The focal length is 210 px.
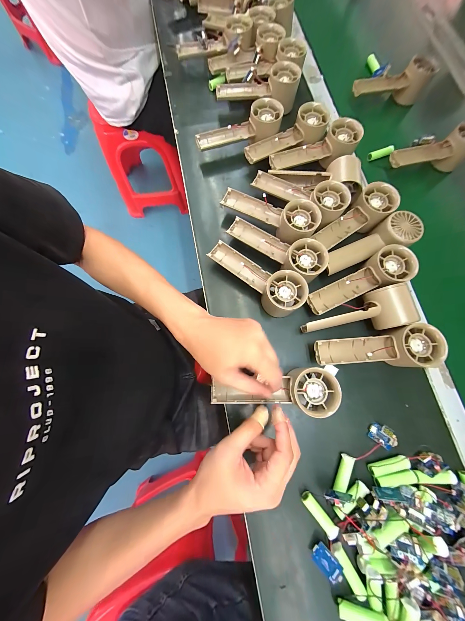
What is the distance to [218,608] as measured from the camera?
15.45 inches

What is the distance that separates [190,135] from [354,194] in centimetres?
34.2

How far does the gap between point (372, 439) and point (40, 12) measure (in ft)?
3.84

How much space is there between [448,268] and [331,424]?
0.62 metres

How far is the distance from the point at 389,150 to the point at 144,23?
0.72 metres

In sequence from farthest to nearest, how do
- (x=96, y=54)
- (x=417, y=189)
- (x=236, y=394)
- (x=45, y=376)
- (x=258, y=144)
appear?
1. (x=96, y=54)
2. (x=417, y=189)
3. (x=258, y=144)
4. (x=236, y=394)
5. (x=45, y=376)

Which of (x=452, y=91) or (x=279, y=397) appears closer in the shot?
(x=279, y=397)

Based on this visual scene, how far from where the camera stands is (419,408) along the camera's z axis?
304 mm

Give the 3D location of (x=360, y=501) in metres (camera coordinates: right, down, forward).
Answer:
(0.156, 0.232, 0.255)

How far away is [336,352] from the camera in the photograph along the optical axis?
0.968 ft

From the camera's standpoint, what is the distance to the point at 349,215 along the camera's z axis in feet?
1.13

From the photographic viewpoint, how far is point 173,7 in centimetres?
51.7

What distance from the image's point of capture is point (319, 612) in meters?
0.24

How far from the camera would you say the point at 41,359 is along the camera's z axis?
20.9cm

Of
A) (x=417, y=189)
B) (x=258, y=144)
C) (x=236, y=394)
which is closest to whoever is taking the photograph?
(x=236, y=394)

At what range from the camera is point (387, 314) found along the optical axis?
0.955 ft

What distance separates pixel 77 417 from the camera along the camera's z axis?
0.25 meters

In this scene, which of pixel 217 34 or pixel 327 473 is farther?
pixel 217 34

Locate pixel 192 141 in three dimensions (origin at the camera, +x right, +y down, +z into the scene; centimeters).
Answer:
(-8.3, -34.7, 42.9)

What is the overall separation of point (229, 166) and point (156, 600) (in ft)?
2.81

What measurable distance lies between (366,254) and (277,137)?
0.26 metres

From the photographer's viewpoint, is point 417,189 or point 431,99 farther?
point 431,99

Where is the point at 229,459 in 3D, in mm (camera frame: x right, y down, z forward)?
(-3, 149, 210)
